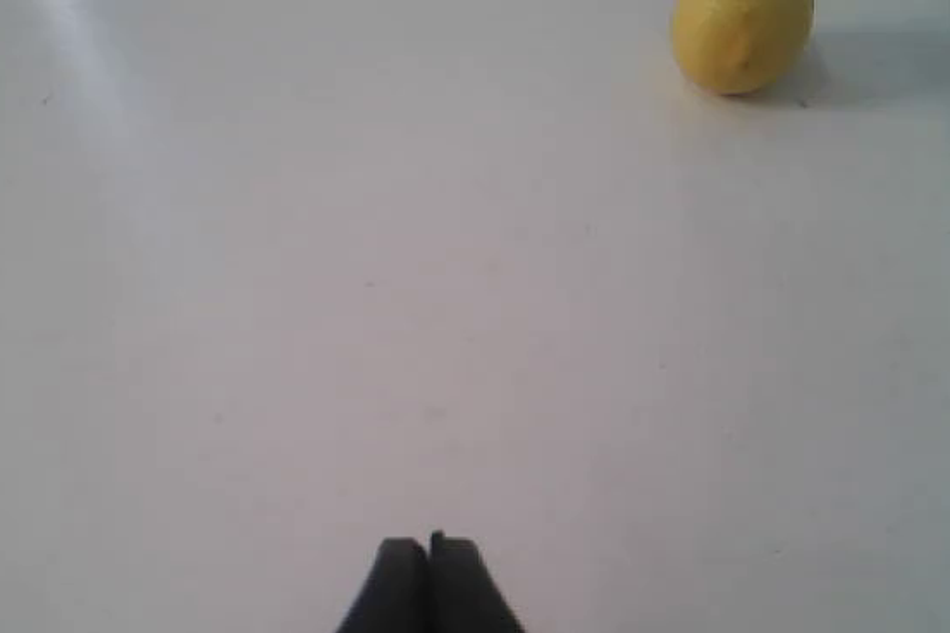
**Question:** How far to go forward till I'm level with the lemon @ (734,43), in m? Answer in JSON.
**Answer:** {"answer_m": 0.265}

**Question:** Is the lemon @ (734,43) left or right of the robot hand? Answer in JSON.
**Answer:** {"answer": "right"}

